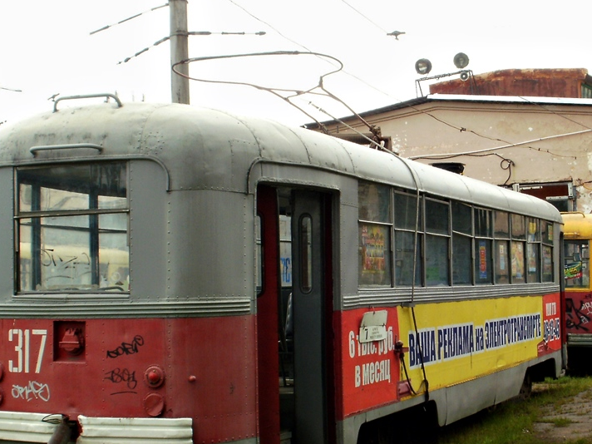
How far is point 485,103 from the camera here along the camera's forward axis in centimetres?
2853

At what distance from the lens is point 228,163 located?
21.5ft

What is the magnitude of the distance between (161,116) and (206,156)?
16.1 inches

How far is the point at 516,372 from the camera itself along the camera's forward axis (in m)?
11.6

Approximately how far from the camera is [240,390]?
6.42m

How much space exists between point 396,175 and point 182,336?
116 inches

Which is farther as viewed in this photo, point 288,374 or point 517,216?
point 517,216

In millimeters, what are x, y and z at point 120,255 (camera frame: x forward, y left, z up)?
(6457, 1110, -216)

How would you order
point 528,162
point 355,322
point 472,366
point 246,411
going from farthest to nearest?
point 528,162 > point 472,366 > point 355,322 > point 246,411

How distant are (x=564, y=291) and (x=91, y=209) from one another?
986cm

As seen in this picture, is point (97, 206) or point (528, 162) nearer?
point (97, 206)

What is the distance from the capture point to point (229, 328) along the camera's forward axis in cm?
642

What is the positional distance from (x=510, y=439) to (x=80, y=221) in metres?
5.39

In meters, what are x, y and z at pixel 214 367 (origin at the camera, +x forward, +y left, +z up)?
(6.32, 0.51, -0.92)

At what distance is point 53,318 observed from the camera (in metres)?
6.56

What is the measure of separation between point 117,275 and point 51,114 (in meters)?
1.25

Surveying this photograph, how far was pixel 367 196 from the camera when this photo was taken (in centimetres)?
801

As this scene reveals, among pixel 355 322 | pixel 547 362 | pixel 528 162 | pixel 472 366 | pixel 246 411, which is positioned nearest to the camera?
pixel 246 411

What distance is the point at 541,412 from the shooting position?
38.9 ft

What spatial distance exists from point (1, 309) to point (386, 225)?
3.12 metres

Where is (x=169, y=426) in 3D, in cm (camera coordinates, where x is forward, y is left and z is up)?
(614, 77, -125)

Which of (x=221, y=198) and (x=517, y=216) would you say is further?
(x=517, y=216)

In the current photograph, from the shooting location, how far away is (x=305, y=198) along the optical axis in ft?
24.5
